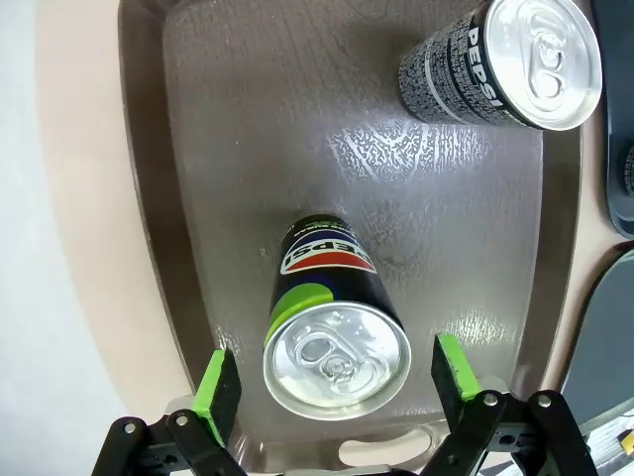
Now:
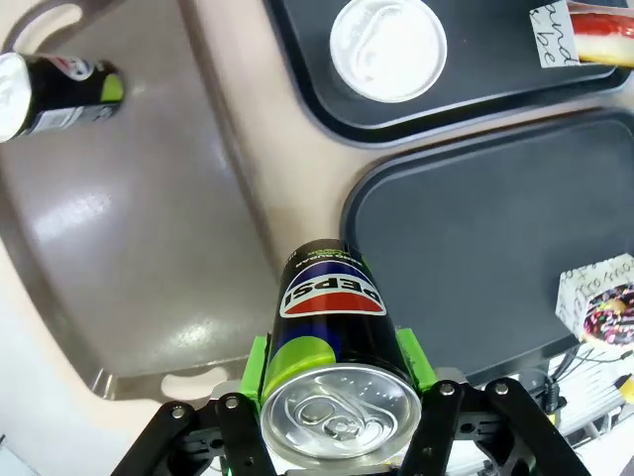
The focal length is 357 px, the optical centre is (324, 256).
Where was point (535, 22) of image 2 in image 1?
out of view
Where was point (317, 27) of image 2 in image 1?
[621, 125]
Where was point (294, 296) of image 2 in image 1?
moved
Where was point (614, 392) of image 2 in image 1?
[614, 444]
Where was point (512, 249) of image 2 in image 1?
out of view
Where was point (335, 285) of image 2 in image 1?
moved
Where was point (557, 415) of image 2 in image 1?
hidden
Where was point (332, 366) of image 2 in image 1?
moved
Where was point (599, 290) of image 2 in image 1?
out of view
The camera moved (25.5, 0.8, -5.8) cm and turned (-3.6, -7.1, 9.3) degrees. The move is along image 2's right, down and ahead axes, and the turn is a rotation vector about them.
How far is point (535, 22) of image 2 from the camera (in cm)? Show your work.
In image 1: out of view, so can't triangulate
Estimated depth ≈ 21.6 cm
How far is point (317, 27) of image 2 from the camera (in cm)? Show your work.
In image 1: (621, 125)
Lens distortion: too large to triangulate
Estimated depth ≈ 22.8 cm
